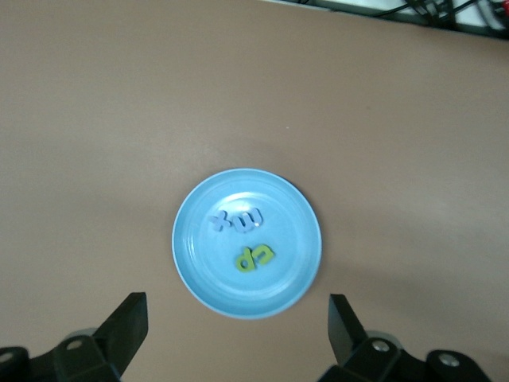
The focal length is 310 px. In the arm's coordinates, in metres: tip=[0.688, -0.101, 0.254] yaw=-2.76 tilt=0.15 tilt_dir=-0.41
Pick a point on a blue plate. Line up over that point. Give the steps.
Blue plate: at (246, 239)
Spot straight below the gripper: (270, 243)
Error right in the image ≈ -0.032 m
Error up in the image ≈ 0.005 m
Image right, in the arm's axes = (cos(yaw), sin(yaw)) = (cos(-2.76), sin(-2.76)) = (-0.928, -0.372)
Image up, in the arm's axes = (-sin(yaw), cos(yaw)) = (0.372, -0.928)
Move = error right × image right + error up × image up = -0.032 × (-0.928, -0.372) + 0.005 × (0.372, -0.928) = (0.032, 0.007) m
Target = tip + move = (0.688, -0.101) + (0.032, 0.007) = (0.720, -0.094) m
Length of the move = √(0.032² + 0.007²) = 0.033 m
Lined up before moving (within 0.02 m)? 0.033 ≥ 0.02, so no
